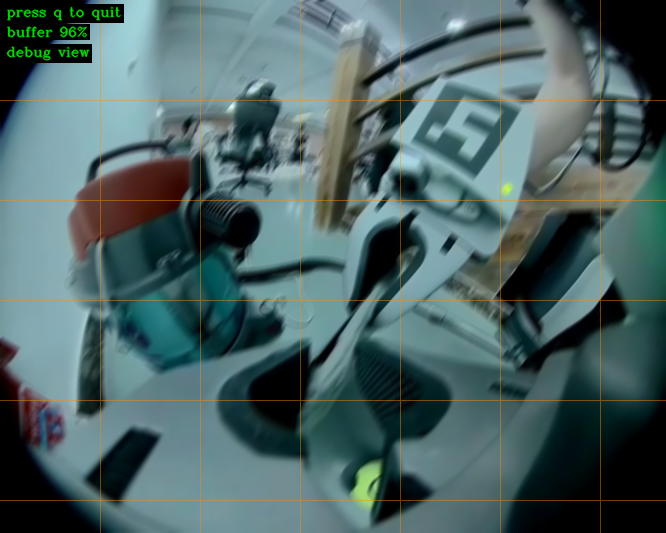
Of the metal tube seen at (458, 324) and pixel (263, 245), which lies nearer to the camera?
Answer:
The metal tube seen at (458, 324).
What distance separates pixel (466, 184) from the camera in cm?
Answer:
Around 7 centimetres.
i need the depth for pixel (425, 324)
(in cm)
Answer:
Around 52 centimetres.
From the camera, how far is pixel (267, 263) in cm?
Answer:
Around 67 centimetres.
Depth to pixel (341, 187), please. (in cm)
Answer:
Around 88 centimetres.
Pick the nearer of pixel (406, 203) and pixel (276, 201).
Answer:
Pixel (406, 203).
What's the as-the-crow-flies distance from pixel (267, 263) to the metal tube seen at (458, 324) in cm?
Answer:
Around 83 centimetres.
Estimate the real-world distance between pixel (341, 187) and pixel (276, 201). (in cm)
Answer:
Around 88 centimetres.
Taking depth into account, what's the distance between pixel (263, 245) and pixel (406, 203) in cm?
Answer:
Around 80 centimetres.
